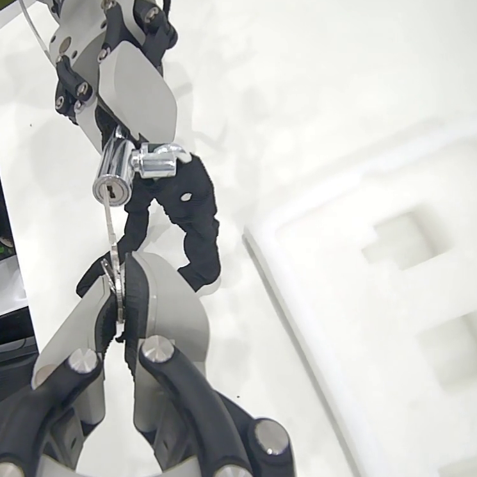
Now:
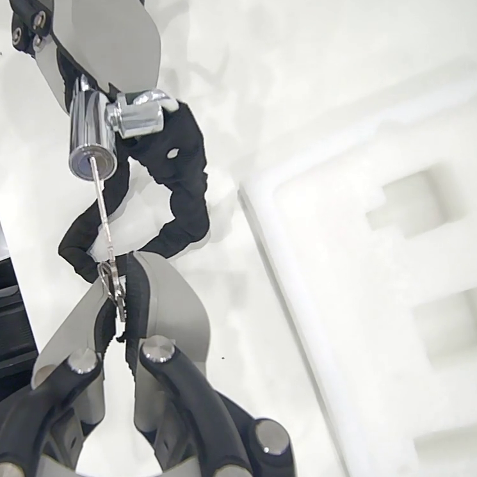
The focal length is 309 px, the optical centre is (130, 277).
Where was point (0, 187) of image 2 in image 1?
[22, 236]
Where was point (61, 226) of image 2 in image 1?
[80, 269]
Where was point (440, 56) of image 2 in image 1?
[410, 117]
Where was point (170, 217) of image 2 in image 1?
[184, 261]
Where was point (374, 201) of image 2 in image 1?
[367, 238]
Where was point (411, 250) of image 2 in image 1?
[407, 280]
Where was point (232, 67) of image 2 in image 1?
[232, 134]
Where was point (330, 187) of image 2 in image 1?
[326, 227]
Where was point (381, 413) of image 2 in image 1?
[402, 444]
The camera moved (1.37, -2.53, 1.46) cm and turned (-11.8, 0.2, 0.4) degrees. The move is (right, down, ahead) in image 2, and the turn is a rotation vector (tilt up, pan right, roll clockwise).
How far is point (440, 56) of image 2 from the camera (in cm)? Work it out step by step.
Same point in image 1: (410, 117)
Lens distortion: too large to triangulate
Estimated depth ~ 20.6 cm
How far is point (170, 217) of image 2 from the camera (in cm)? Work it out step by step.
Same point in image 1: (184, 261)
Lens distortion: small
Corrected for the turn = (184, 261) rotated by (11.8, -0.2, -0.4) degrees = (184, 195)
Parallax in y = 195 - 217 = -22 px
Pixels from centre = 195 - 277 = -82 px
Depth = (focal length * move down - pixels from centre * move ahead) / parallax = (309 * (-2.53) - (-82) * 1.46) / (-22) = (-781.77 - (-119.72)) / (-22) = -662.05 / (-22) = 30.1 cm
